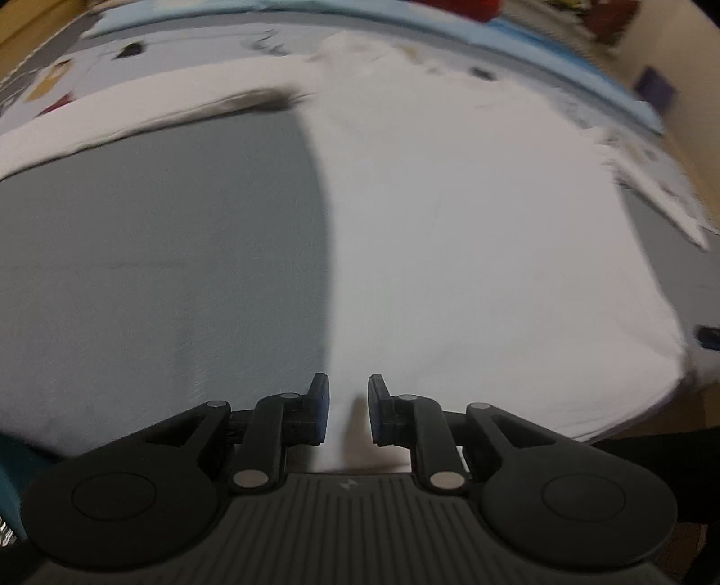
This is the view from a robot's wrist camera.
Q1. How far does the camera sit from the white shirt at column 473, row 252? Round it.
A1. The white shirt at column 473, row 252 sits 27 centimeters from the camera.

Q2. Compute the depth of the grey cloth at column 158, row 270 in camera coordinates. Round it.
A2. From where the picture was taken, the grey cloth at column 158, row 270 is about 21 centimeters away.

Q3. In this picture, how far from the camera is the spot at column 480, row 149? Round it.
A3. The camera is separated from the spot at column 480, row 149 by 34 centimeters.

